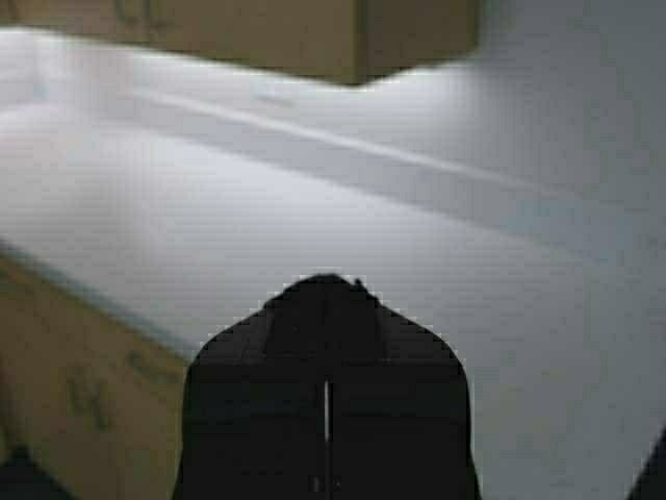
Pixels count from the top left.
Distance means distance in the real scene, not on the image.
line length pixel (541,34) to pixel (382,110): 0.349 m
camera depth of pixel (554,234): 1.216 m
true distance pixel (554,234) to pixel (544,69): 0.284 m
